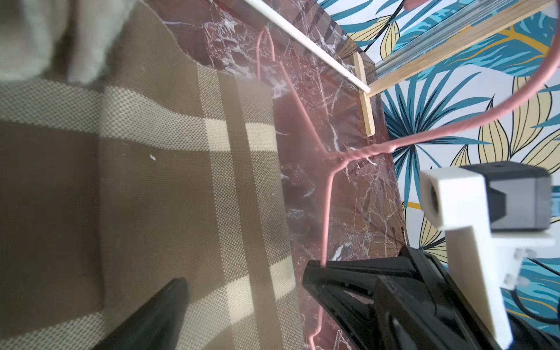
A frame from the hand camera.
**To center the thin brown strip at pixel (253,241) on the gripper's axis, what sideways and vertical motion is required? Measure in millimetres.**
The alignment correction needed for the thin brown strip at pixel (253,241) in gripper coordinates is 26mm to the left and 61mm down.

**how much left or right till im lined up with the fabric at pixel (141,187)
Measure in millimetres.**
Roughly 103mm to the left for the fabric at pixel (141,187).

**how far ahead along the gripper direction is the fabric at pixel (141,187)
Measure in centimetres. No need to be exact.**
6cm or so.

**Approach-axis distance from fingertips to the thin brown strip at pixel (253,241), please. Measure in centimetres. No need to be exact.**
Around 9cm forward.

